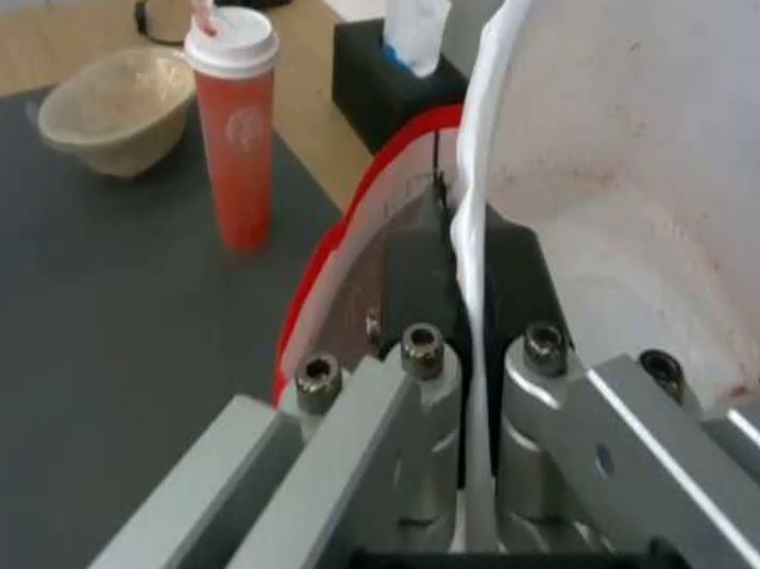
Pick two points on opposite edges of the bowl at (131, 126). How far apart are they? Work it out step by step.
Real size ≈ 14.3 cm
Edges: (91, 65), (155, 162)
Size in the image = √((155 - 91)² + (162 - 65)²) = 116 px
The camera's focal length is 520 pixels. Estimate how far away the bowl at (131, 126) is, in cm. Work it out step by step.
Distance from the camera = focal length × real size / size in the image = 520 × 14.3 / 116 = 64.1 cm
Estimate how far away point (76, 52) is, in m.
0.834
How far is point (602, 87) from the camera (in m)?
0.189
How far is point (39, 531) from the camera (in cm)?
37.9
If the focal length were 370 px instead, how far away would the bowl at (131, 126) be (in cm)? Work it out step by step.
Distance from the camera = focal length × real size / size in the image = 370 × 14.3 / 116 = 45.6 cm
